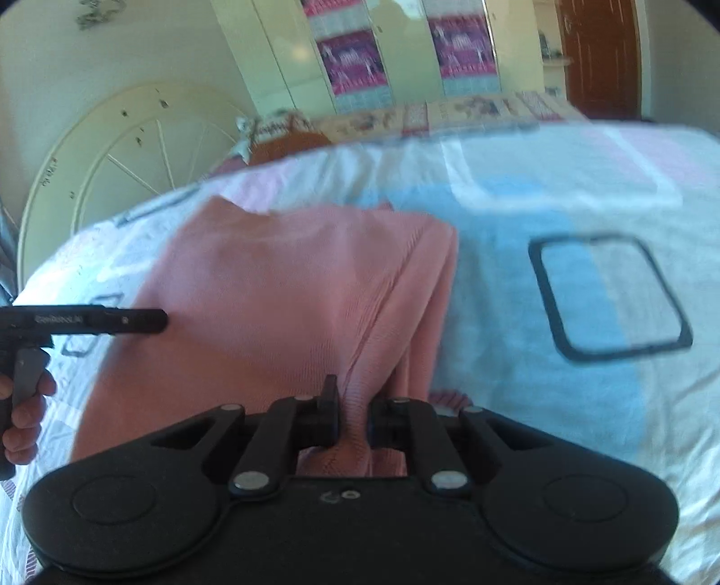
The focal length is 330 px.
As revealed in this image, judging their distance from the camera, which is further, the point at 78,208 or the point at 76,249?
the point at 78,208

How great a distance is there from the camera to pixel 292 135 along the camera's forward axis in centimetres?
130.4

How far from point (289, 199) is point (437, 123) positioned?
1157 mm

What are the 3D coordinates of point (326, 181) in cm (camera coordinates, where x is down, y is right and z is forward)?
(-15.3, -3.3, 38.5)

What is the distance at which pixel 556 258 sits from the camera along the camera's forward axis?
20.8 centimetres

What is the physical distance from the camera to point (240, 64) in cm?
184.6

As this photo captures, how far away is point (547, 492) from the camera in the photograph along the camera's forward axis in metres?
0.048

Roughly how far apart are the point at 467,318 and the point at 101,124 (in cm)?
153.4

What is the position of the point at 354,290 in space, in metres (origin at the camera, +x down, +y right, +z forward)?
(-0.009, 0.000, 0.171)

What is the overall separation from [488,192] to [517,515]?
29.5 centimetres

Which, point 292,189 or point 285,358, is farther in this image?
point 292,189

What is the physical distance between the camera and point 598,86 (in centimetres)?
176.6

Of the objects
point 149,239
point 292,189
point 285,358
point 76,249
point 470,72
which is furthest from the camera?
point 470,72

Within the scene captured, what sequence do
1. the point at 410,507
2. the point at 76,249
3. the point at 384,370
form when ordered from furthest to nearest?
the point at 76,249 > the point at 384,370 > the point at 410,507

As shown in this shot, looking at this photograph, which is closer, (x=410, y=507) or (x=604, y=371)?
(x=410, y=507)

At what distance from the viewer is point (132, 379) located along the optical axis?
0.181 m

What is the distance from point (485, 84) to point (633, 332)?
230.4 cm

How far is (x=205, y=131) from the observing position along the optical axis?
1.576 m

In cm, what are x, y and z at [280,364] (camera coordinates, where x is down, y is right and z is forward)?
(2.9, -3.7, 16.8)

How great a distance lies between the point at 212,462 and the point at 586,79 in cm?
321.2

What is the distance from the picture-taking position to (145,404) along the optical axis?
0.559ft

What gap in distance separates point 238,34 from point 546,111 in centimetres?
202.6

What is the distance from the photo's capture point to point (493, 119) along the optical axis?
3.779 ft
